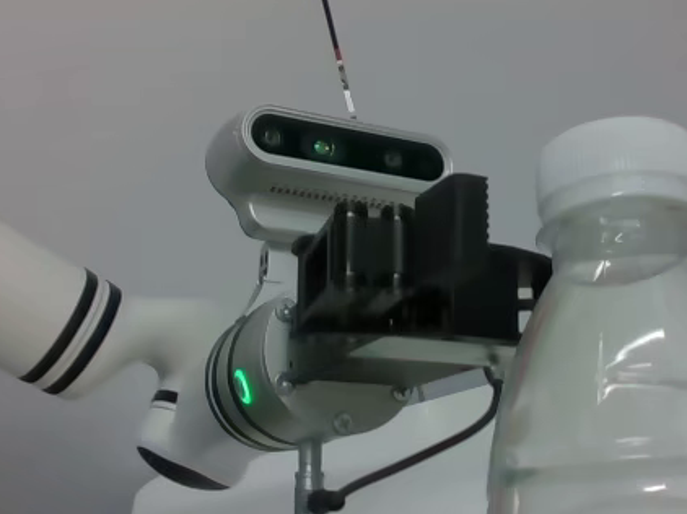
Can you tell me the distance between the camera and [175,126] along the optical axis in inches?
29.39

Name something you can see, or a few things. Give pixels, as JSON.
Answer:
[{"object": "bottle", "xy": [663, 485]}]

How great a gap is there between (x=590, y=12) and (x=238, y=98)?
0.894ft

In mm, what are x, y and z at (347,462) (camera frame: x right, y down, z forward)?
(3, 154, 733)

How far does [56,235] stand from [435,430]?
12.54 inches

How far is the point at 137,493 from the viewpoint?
774mm

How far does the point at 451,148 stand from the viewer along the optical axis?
76.8cm

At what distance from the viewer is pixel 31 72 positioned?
726 millimetres

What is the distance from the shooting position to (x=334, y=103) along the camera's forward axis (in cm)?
75.6

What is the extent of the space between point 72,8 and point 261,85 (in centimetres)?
13.8

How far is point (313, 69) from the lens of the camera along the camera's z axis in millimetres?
748

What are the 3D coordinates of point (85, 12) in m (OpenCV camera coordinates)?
(-0.180, -0.171, 0.722)

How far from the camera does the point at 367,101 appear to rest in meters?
0.757

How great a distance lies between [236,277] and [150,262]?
2.57 inches

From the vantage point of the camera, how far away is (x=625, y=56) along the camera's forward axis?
2.485 feet
